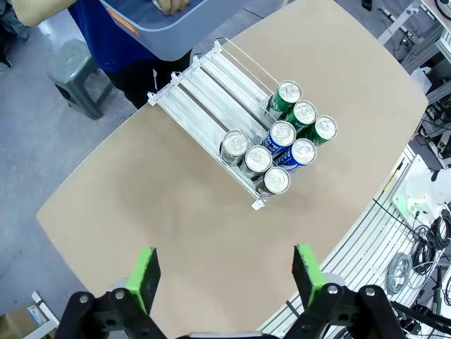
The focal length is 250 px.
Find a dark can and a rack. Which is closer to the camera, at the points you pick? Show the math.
Dark can: pixel (234, 146), depth ≈ 48.1 cm
Rack: pixel (218, 97), depth ≈ 61.8 cm
Compare the depths: 48.1 < 61.8
Closer: dark can
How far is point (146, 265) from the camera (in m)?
0.12
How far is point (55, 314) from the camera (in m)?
1.22
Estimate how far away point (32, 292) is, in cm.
121.8
